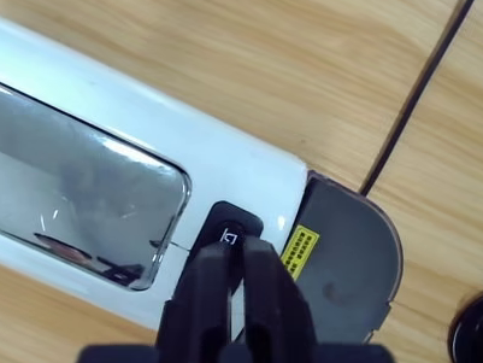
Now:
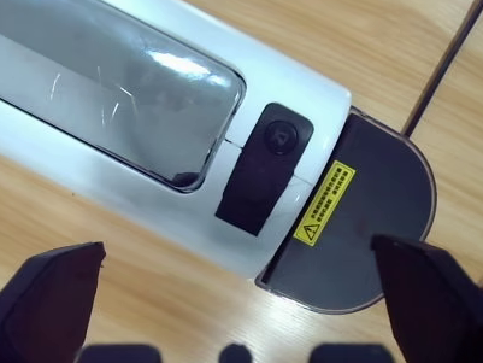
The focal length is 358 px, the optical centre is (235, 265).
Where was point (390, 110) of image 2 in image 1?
[366, 132]
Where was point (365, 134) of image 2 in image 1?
[327, 197]
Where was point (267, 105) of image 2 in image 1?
[214, 204]
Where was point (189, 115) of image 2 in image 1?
[133, 218]
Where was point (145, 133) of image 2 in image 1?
[88, 236]
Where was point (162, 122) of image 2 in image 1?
[104, 226]
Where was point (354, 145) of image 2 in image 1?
[317, 208]
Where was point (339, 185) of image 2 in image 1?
[303, 249]
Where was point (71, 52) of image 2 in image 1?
[4, 157]
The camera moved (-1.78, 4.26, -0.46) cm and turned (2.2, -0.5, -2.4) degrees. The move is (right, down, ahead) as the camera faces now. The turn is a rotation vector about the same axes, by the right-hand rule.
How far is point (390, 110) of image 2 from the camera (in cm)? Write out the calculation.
Match in image 1: (366, 132)
Lens distortion: small
With the camera's turn undone = (366, 132) rotated by (-2.2, 0.5, 2.4) degrees = (373, 153)
Parallax in y = 153 − 110 = 43 px
Pixels from centre = 153 − 265 = -112 px
Depth = (focal length × move down − pixels from centre × move ahead) ÷ parallax = (358 × 4.26 − (-112) × (-0.46)) ÷ 43 = (1525.08 − 51.52) ÷ 43 = 1473.56 ÷ 43 = 34.3 cm
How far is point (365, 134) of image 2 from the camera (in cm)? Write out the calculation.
Match in image 1: (327, 197)
Lens distortion: small
With the camera's turn undone = (327, 197) rotated by (-2.2, 0.5, 2.4) degrees = (332, 215)
Parallax in y = 215 − 134 = 81 px
Pixels from centre = 215 − 265 = -50 px
Depth = (focal length × move down − pixels from centre × move ahead) ÷ parallax = (358 × 4.26 − (-50) × (-0.46)) ÷ 81 = (1525.08 − 23) ÷ 81 = 1502.08 ÷ 81 = 18.5 cm
